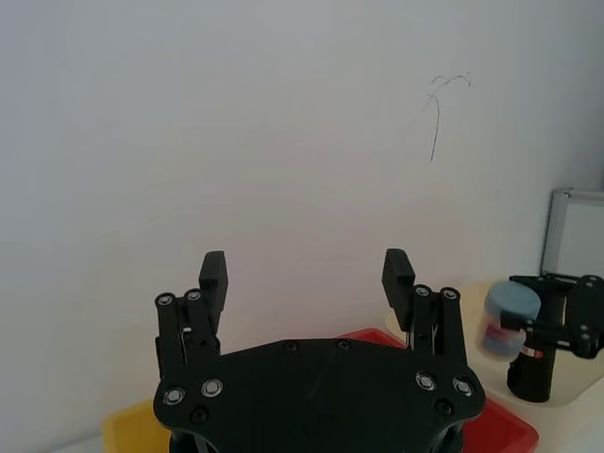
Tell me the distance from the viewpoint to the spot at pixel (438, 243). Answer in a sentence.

The spot at pixel (438, 243) is at a depth of 72.0 cm.

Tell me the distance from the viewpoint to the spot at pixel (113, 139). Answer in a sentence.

The spot at pixel (113, 139) is at a depth of 40.4 cm.

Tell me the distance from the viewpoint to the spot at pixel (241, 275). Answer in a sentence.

The spot at pixel (241, 275) is at a depth of 51.6 cm.

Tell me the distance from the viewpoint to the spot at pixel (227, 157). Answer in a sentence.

The spot at pixel (227, 157) is at a depth of 47.3 cm.

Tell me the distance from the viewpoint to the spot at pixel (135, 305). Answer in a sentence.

The spot at pixel (135, 305) is at a depth of 44.8 cm.

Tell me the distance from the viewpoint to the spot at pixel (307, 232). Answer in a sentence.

The spot at pixel (307, 232) is at a depth of 55.1 cm.

